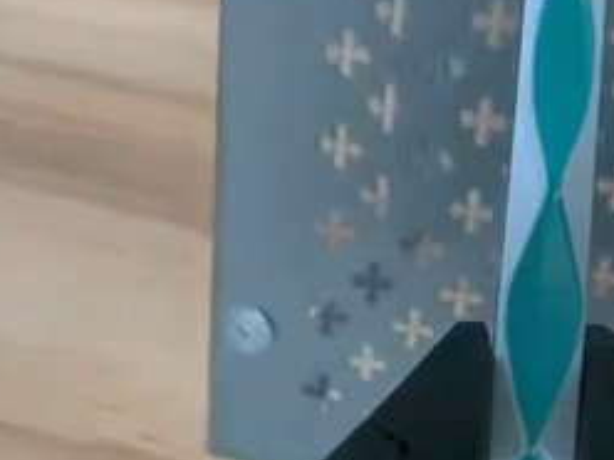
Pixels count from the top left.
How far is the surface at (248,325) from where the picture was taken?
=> 155 mm
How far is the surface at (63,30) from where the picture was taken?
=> 328 mm
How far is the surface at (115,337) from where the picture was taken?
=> 361 mm
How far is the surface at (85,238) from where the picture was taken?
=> 352 mm
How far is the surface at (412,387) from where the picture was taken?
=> 83 mm
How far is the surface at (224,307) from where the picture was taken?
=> 156 mm
